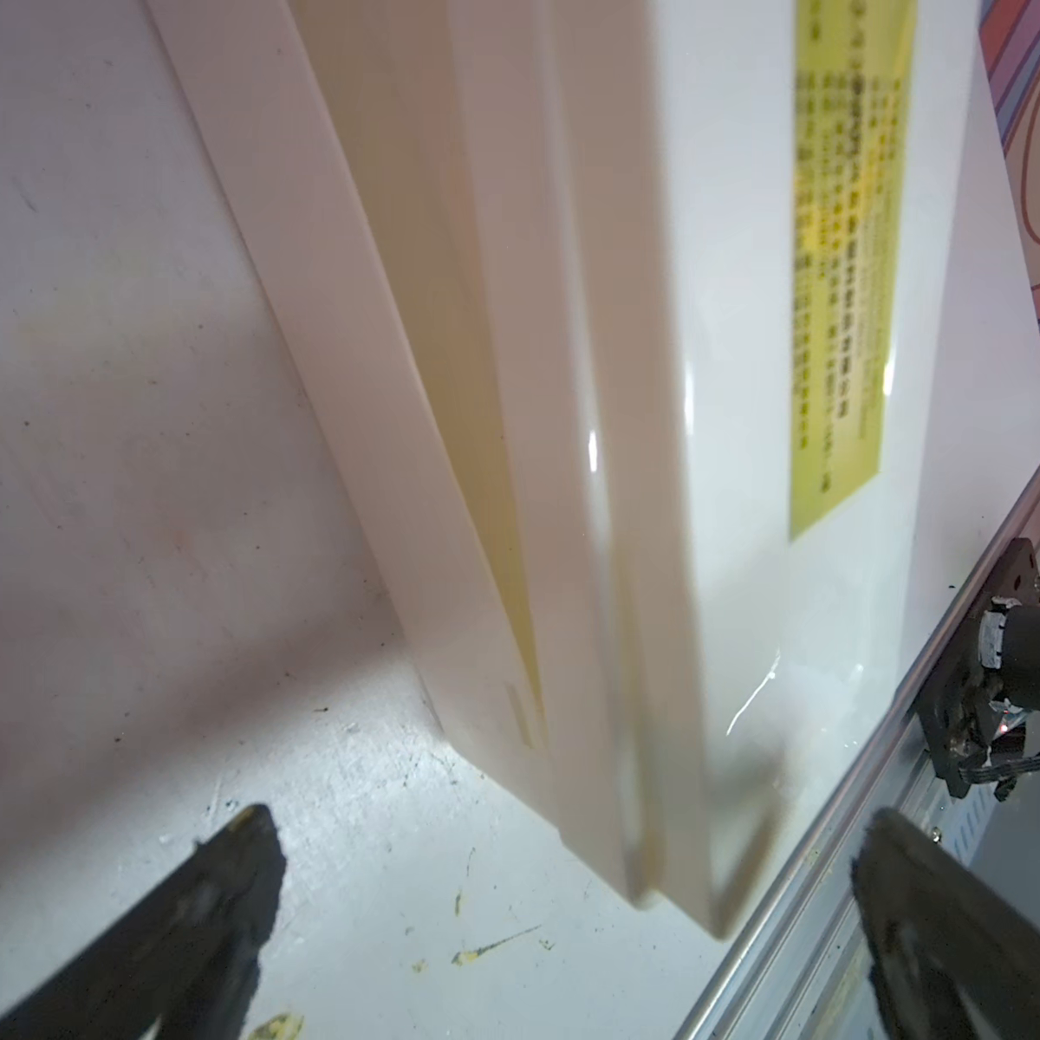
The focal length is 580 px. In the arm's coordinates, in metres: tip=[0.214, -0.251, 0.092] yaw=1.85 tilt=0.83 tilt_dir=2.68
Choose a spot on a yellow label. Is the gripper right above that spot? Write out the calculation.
Yellow label: at (854, 37)
Where the gripper would land: (388, 734)
Error right in the picture ≈ 0.010 m
Error up in the picture ≈ 0.103 m
Picture right, in the arm's axes = (cos(yaw), sin(yaw)) = (cos(1.85), sin(1.85)) = (-0.276, 0.961)
Picture up, in the arm's axes = (-sin(yaw), cos(yaw)) = (-0.961, -0.276)
Move = error right × picture right + error up × picture up = 0.010 × (-0.276, 0.961) + 0.103 × (-0.961, -0.276) = (-0.102, -0.019) m
New position = tip + move = (0.214, -0.251) + (-0.102, -0.019) = (0.112, -0.270) m
Length of the move = √((-0.102)² + (-0.019)²) = 0.104 m
Lined up (within 0.02 m)? 0.104 ≥ 0.02, so no
